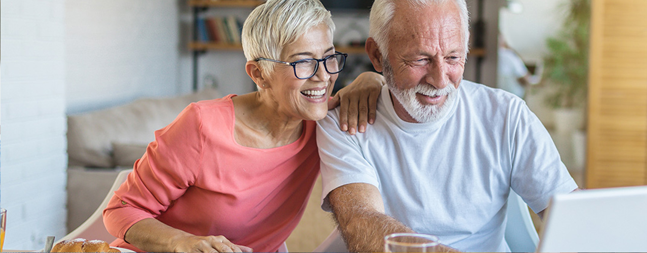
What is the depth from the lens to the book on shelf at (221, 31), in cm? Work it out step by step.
Edge pixels: (217, 17), (224, 42)
Physical size across the view ≈ 22.9 cm
Size in the image = √((224 − 217)² + (42 − 17)²) = 26 px
Focal length ≈ 560 px
Depth = focal length × physical size / size in the image = 560 × 22.9 / 26 = 493.2 cm
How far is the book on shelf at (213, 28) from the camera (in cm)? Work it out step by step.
Edge pixels: (209, 18), (216, 42)
Physical size across the view ≈ 22.4 cm
Size in the image = √((216 − 209)² + (42 − 18)²) = 25 px
Depth = focal length × physical size / size in the image = 560 × 22.4 / 25 = 501.8 cm
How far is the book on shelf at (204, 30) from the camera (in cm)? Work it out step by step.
Edge pixels: (199, 18), (204, 41)
Physical size across the view ≈ 21.2 cm
Size in the image = √((204 − 199)² + (41 − 18)²) = 24 px
Depth = focal length × physical size / size in the image = 560 × 21.2 / 24 = 494.7 cm
